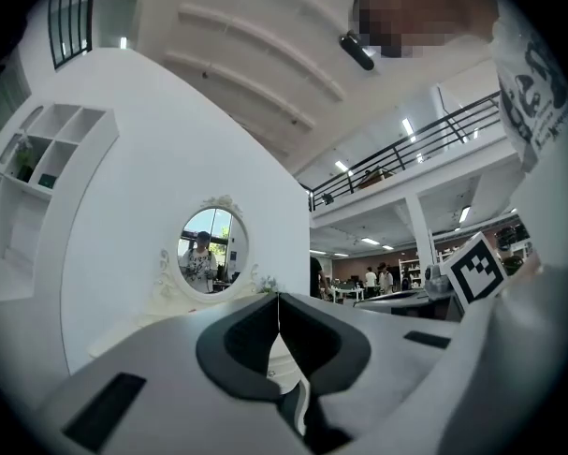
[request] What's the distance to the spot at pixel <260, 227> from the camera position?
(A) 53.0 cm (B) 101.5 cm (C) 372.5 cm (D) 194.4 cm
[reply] (B) 101.5 cm
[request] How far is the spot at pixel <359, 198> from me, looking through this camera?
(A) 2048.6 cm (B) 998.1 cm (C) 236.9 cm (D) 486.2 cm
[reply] (C) 236.9 cm
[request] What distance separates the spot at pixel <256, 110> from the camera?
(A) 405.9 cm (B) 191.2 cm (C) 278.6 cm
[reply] (C) 278.6 cm
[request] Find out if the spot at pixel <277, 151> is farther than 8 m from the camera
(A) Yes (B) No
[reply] (B) No
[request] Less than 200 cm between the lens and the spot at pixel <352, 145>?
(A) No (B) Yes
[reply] (A) No
